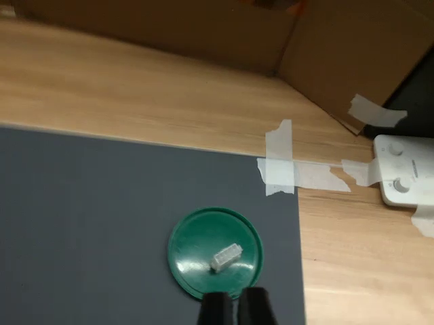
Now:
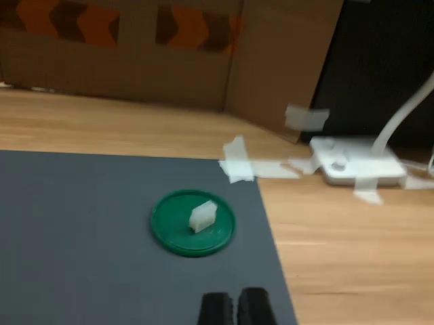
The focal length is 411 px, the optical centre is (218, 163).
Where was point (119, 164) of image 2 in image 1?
[142, 158]
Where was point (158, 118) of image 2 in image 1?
[195, 84]
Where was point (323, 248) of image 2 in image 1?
[358, 301]
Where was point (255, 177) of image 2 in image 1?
[297, 188]
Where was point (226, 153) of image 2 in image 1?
[267, 147]
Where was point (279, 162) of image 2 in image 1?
[330, 166]
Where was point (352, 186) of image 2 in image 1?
[413, 211]
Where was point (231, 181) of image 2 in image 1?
[267, 193]
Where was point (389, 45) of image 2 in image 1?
out of view
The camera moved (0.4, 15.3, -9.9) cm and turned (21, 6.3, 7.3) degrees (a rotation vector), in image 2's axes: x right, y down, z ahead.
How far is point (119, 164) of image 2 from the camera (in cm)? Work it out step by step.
In image 1: (142, 158)
Lens distortion: small
Without the rotation = (142, 158) rotated by (-21, -6.3, -7.3) degrees = (97, 331)
Parallax in y = 331 - 164 = 167 px
Pixels from centre = 331 - 163 = 168 px
Depth = (focal length * move down - pixels from centre * move ahead) / parallax = (411 * 15.3 - 168 * (-9.9)) / 167 = (6288.3 - (-1663.2)) / 167 = 7951.5 / 167 = 47.6 cm
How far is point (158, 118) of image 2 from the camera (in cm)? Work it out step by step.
In image 1: (195, 84)
Lens distortion: small
Without the rotation = (195, 84) rotated by (-21, -6.3, -7.3) degrees = (149, 243)
Parallax in y = 243 - 118 = 125 px
Pixels from centre = 243 - 163 = 80 px
Depth = (focal length * move down - pixels from centre * move ahead) / parallax = (411 * 15.3 - 80 * (-9.9)) / 125 = (6288.3 - (-792)) / 125 = 7080.3 / 125 = 56.6 cm
